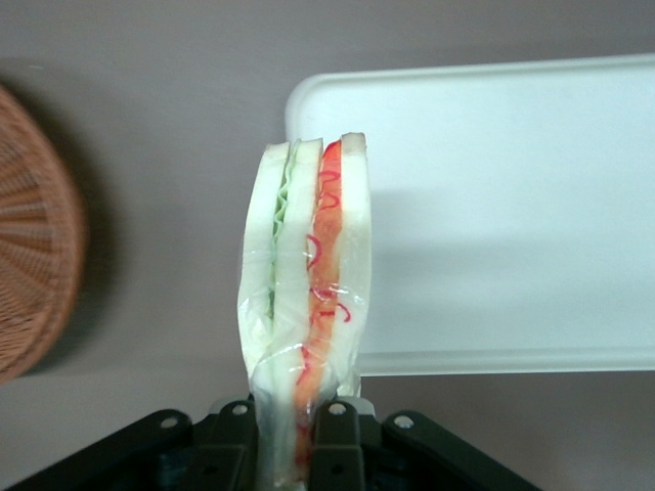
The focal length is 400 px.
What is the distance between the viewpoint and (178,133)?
1.129ft

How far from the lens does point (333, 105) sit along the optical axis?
331mm

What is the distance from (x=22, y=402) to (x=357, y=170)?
449 mm

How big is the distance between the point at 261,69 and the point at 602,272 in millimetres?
343

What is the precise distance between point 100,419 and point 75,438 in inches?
1.47

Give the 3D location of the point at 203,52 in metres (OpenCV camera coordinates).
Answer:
(-0.106, -0.166, 0.331)

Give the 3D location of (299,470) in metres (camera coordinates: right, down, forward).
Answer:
(-0.009, 0.061, 0.110)

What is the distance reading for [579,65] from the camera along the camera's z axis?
1.033 ft

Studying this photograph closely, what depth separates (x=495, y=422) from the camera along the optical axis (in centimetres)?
38.1

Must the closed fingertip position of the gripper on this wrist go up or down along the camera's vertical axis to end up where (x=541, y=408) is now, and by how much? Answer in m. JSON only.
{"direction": "down", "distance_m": 0.098}

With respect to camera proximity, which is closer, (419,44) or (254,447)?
(254,447)

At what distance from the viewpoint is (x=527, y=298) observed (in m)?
0.354

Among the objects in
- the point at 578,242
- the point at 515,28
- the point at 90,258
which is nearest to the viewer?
the point at 515,28

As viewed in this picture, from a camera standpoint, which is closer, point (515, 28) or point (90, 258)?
point (515, 28)

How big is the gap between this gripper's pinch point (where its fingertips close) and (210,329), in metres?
0.239

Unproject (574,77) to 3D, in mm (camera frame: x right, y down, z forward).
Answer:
(196, -140, 317)

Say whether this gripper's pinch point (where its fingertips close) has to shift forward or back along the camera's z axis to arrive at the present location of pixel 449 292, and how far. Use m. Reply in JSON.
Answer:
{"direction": "forward", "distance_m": 0.193}

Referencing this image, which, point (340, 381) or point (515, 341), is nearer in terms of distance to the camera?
point (340, 381)

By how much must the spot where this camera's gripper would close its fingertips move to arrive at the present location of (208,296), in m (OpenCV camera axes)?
(-0.102, -0.010, 0.209)

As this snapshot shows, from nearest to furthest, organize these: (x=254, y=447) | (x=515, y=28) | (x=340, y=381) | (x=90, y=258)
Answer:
(x=254, y=447)
(x=340, y=381)
(x=515, y=28)
(x=90, y=258)

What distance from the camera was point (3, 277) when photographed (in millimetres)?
364

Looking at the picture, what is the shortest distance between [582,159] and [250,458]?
0.350 m

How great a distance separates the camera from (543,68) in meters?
0.317

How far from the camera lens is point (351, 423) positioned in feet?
0.359

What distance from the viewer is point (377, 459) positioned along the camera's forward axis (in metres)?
0.106

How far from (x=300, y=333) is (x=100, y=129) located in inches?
12.59

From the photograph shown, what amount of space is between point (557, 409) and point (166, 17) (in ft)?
1.622
